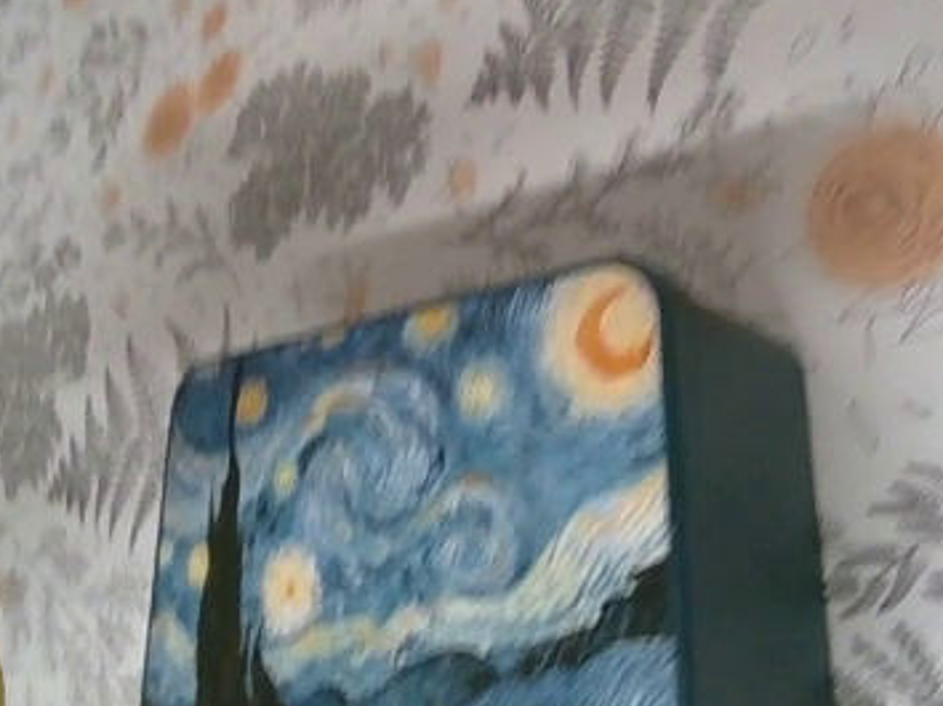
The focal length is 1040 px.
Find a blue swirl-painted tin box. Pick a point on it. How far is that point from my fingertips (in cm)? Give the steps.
Where the fingertips would meet: at (513, 640), depth ~ 9.3 cm
Blue swirl-painted tin box: at (488, 603), depth ~ 22.4 cm
Ahead = object depth - fingertip depth = 22.4 - 9.3 = 13.1 cm
Right of the fingertips ~ -0.4 cm
Down from the fingertips ~ 4.2 cm
Straight-line distance = sqrt(ahead**2 + right**2 + down**2) = sqrt(13.1**2 + (-0.4)**2 + 4.2**2) = 13.8 cm
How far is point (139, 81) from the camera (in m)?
0.551
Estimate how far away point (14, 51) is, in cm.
67.3
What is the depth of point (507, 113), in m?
0.370
